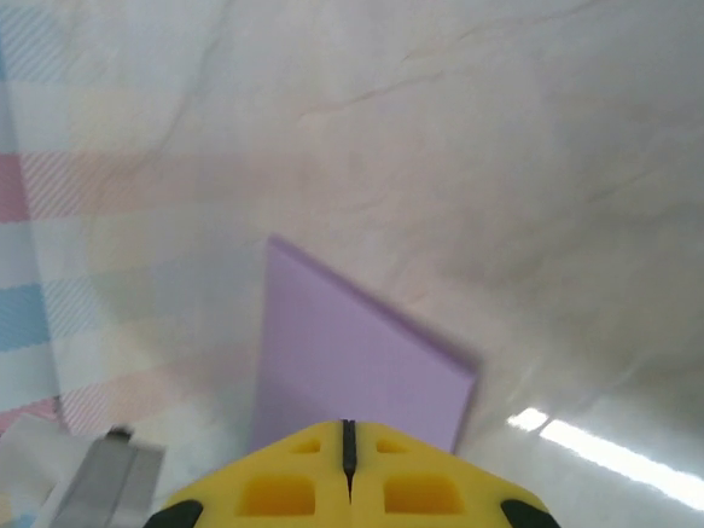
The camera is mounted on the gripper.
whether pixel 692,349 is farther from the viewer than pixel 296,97 No.
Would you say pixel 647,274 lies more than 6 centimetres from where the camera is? Yes.
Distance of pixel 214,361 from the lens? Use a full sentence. The depth of pixel 214,361 is 24.1 centimetres.
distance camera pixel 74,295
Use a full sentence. Relative to the camera, pixel 74,295 sits at a depth of 45.7 centimetres.
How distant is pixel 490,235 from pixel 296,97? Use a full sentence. A straight line from pixel 296,97 to pixel 490,235 would be 8.3 centimetres long.
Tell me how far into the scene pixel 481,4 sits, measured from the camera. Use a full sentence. The estimated depth of pixel 481,4 from the camera is 10.4 centimetres.
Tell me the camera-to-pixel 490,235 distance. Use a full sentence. Seen from the camera, pixel 490,235 lies at a depth of 11.2 centimetres.
